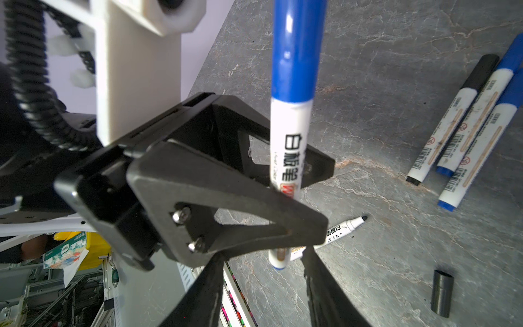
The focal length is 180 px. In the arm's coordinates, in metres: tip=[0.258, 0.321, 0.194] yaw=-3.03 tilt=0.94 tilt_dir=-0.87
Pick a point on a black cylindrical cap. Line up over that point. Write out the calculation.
Black cylindrical cap: pixel (444, 281)
Spot straight below the gripper: (278, 256)
Gap right in the image ≈ 0.082 m
Gap up in the image ≈ -0.035 m
Image right, in the arm's axes = (cos(yaw), sin(yaw)) = (cos(-3.03), sin(-3.03)) = (-0.994, -0.111)
Image up, in the arm's axes = (-sin(yaw), cos(yaw)) = (0.111, -0.994)
Move = gap right × image right + gap up × image up = 0.082 × (-0.994, -0.111) + (-0.035) × (0.111, -0.994) = (-0.085, 0.026) m
New position = tip + move = (0.258, 0.321) + (-0.085, 0.026) = (0.173, 0.347) m
Distance to move = √((-0.085)² + 0.026²) = 0.089 m
Lined up before moving (within 0.02 m)? 0.089 ≥ 0.02, so no
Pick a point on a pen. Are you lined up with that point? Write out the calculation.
Pen: pixel (298, 15)
Spot straight below the gripper: (278, 256)
Gap right in the image ≈ 0.050 m
Gap up in the image ≈ 0.067 m
Image right, in the arm's axes = (cos(yaw), sin(yaw)) = (cos(-3.03), sin(-3.03)) = (-0.994, -0.111)
Image up, in the arm's axes = (-sin(yaw), cos(yaw)) = (0.111, -0.994)
Move = gap right × image right + gap up × image up = 0.050 × (-0.994, -0.111) + 0.067 × (0.111, -0.994) = (-0.042, -0.072) m
New position = tip + move = (0.258, 0.321) + (-0.042, -0.072) = (0.216, 0.249) m
Distance to move = √((-0.042)² + (-0.072)²) = 0.083 m
Lined up (within 0.02 m)? 0.083 ≥ 0.02, so no
